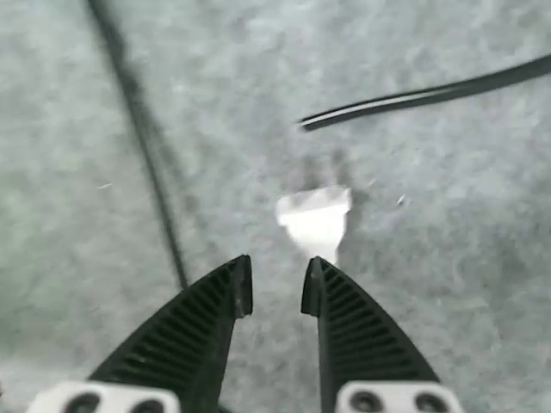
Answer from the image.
**Question:** Measure the width of the plug at (314, 219) from the image. [m] Number only.
**Answer:** 0.027

